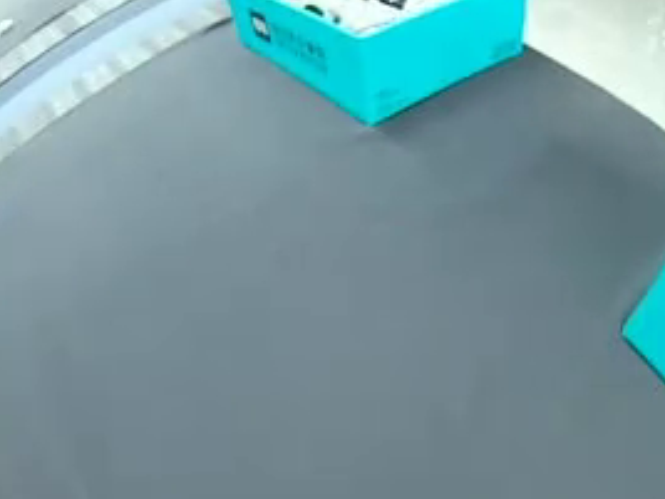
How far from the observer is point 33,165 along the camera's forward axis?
2.608 feet

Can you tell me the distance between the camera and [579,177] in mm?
578

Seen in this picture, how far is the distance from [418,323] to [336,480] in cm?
16.8

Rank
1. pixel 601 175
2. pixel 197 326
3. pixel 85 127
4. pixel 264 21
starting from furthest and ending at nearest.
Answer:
1. pixel 85 127
2. pixel 264 21
3. pixel 601 175
4. pixel 197 326

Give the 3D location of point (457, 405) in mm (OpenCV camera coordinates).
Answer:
(112, 136, 438)

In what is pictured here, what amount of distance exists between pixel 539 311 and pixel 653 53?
89.61 inches

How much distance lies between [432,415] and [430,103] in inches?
17.10

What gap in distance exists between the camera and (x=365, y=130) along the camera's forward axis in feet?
2.21

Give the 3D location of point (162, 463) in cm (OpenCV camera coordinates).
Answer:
(-16.5, 19.7, 44.8)

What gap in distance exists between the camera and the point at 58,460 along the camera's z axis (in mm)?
466

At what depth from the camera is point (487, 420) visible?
42.5 centimetres

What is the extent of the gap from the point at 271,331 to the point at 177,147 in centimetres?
35.2

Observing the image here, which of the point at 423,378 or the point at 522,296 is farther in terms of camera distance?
the point at 522,296

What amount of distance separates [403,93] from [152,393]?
47.7 cm

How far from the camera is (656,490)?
1.173 feet

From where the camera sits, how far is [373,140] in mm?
658

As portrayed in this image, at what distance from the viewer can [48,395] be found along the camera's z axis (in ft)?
1.69

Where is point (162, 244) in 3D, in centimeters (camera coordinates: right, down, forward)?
(-20.5, -1.2, 61.3)

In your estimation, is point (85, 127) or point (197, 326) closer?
point (197, 326)

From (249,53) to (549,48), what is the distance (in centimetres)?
173.6

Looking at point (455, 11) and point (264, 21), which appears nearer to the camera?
point (455, 11)

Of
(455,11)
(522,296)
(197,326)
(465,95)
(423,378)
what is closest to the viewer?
(423,378)

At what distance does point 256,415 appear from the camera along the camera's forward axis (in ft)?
1.52
